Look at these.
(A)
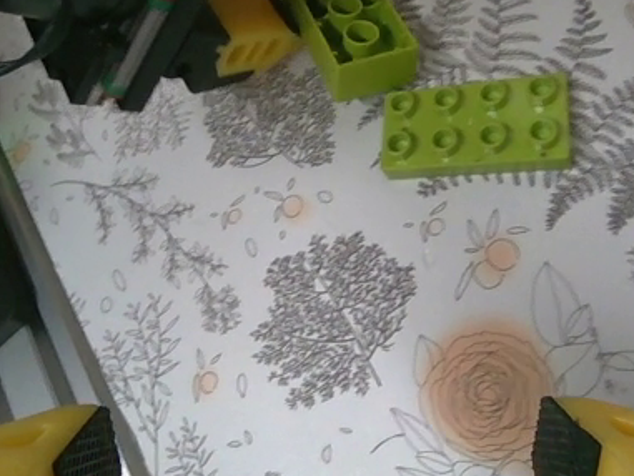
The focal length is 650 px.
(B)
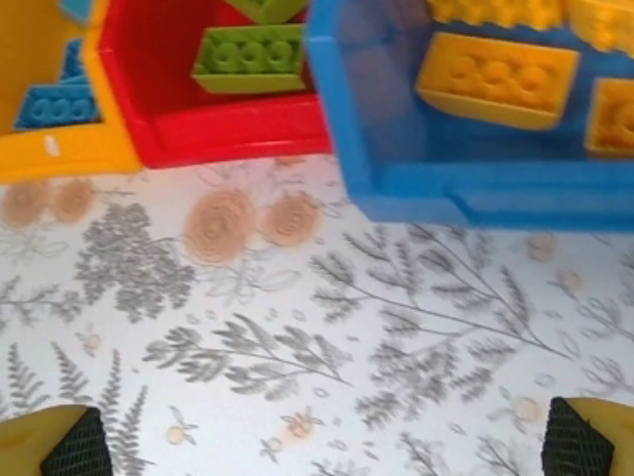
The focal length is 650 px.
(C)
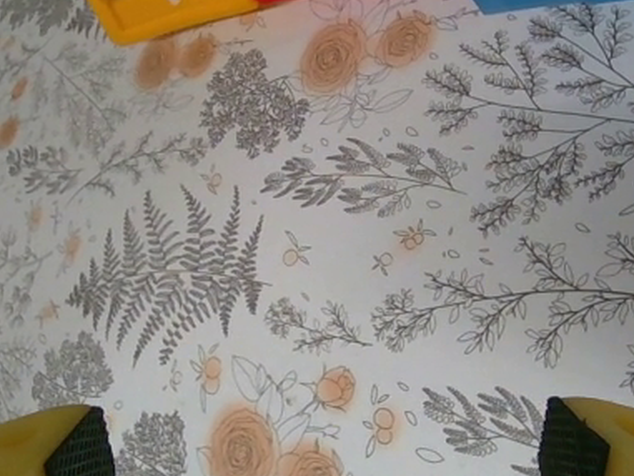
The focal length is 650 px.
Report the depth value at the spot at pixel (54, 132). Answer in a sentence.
The estimated depth of the spot at pixel (54, 132) from the camera is 47.2cm.
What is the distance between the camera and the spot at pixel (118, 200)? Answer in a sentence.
From where the picture was taken, the spot at pixel (118, 200) is about 40.2cm away.
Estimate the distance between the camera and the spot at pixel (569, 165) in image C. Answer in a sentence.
The camera is separated from the spot at pixel (569, 165) in image C by 24.1cm.
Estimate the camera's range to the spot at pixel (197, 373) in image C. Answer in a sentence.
Seen from the camera, the spot at pixel (197, 373) in image C lies at a depth of 32.7cm.
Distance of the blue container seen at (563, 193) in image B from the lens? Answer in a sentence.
Along the camera's viewing axis, the blue container seen at (563, 193) in image B is 22.5cm out.
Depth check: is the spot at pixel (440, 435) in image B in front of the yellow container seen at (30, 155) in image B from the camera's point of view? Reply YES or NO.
YES.
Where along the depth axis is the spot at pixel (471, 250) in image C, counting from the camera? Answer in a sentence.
The photo places the spot at pixel (471, 250) in image C at a depth of 25.6cm.
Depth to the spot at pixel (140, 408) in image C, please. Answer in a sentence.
Looking through the camera, the spot at pixel (140, 408) in image C is about 34.4cm away.
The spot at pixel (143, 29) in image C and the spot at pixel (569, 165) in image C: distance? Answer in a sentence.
The distance of the spot at pixel (143, 29) in image C from the spot at pixel (569, 165) in image C is about 26.2cm.
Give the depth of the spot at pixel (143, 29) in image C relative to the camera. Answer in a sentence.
In camera coordinates, the spot at pixel (143, 29) in image C has a depth of 38.0cm.
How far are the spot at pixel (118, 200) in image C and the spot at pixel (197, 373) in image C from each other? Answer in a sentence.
The spot at pixel (197, 373) in image C lies at a distance from the spot at pixel (118, 200) in image C of about 13.3cm.
